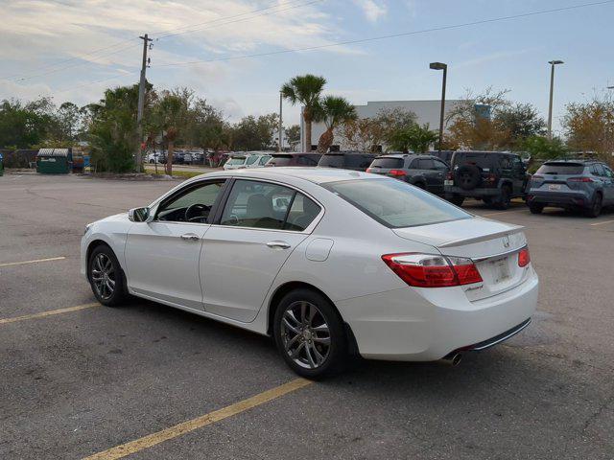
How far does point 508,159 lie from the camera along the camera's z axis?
18.4 m

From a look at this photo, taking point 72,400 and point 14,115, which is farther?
point 14,115

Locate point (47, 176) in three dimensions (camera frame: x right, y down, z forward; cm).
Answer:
(-1557, -320, 3528)

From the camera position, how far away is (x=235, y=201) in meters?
4.99

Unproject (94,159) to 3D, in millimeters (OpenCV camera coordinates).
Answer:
(-12990, -4310, 35938)

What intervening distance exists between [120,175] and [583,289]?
3087 cm

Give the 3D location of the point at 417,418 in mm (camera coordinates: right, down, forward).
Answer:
(695, 1182, 3688)

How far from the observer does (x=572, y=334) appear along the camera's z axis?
5375mm

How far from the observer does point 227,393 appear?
4027 mm

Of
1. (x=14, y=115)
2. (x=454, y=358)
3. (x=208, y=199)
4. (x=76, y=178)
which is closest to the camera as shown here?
(x=454, y=358)

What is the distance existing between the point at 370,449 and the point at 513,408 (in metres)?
1.14

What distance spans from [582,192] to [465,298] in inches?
553

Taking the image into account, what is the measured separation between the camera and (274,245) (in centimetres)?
438

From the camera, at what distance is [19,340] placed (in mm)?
5055

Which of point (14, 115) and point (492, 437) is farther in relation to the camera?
point (14, 115)

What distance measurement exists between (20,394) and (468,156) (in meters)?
16.0

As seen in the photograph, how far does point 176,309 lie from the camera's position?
5887mm

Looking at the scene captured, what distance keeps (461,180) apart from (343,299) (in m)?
14.8

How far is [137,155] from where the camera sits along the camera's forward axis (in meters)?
35.9

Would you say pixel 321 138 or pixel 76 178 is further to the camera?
pixel 321 138

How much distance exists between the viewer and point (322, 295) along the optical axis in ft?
13.5

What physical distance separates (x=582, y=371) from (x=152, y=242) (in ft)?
12.5

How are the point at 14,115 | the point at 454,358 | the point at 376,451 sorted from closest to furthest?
the point at 376,451 → the point at 454,358 → the point at 14,115
